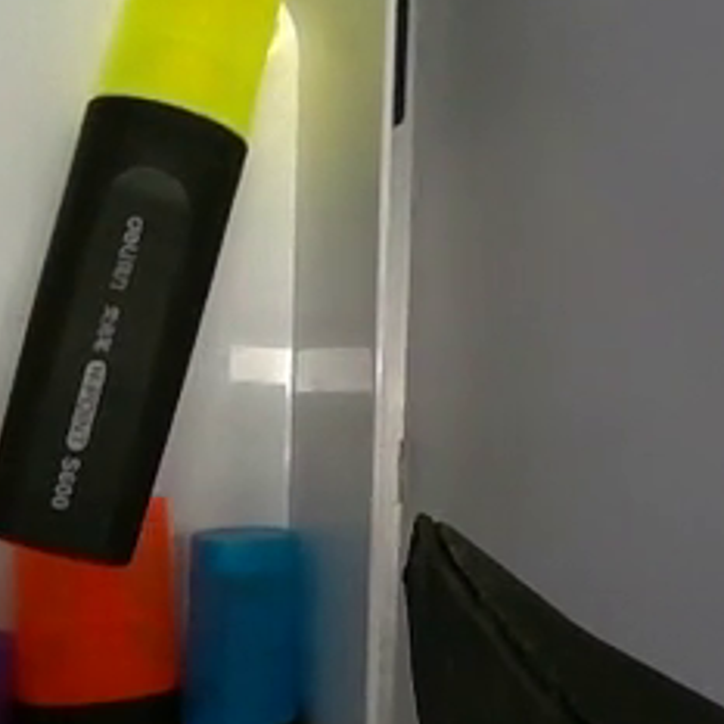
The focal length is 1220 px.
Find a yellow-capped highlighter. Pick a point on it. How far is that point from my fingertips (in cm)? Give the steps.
Where the fingertips would meet: at (173, 551), depth: about 14.9 cm
Yellow-capped highlighter: at (144, 212), depth: about 18.8 cm
Ahead = object depth - fingertip depth = 18.8 - 14.9 = 3.9 cm
Right of the fingertips: about -0.6 cm
Down from the fingertips: about -4.8 cm
Straight-line distance = sqrt(ahead^2 + right^2 + down^2) = sqrt(3.9^2 + (-0.6)^2 + (-4.8)^2) = 6.2 cm
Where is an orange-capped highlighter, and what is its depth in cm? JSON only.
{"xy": [94, 629], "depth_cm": 19.5}
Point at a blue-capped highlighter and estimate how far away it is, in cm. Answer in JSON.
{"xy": [247, 570], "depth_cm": 20.2}
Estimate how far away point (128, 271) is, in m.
0.19
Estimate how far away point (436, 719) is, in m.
0.13
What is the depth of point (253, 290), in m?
0.22
